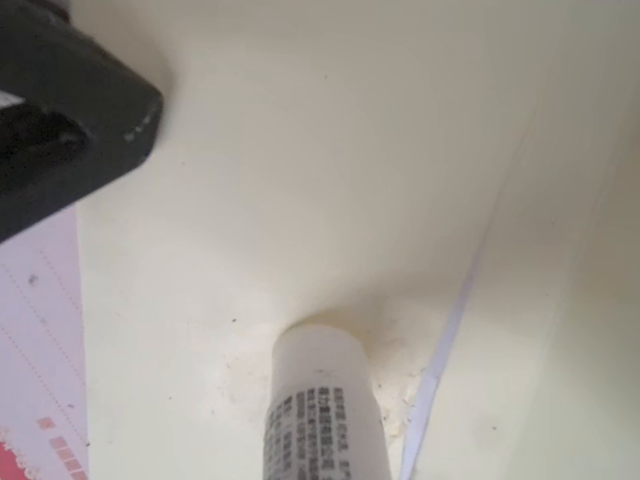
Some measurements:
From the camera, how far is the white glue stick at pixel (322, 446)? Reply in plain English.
That's 0.099m.

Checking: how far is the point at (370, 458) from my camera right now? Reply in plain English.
Roughly 0.099m.

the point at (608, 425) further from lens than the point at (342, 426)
yes

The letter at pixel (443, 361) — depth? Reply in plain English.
About 0.135m.

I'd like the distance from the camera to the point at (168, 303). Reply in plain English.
I'd estimate 0.133m.

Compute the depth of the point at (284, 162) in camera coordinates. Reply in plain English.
Depth: 0.120m.

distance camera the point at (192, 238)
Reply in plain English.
About 0.126m.

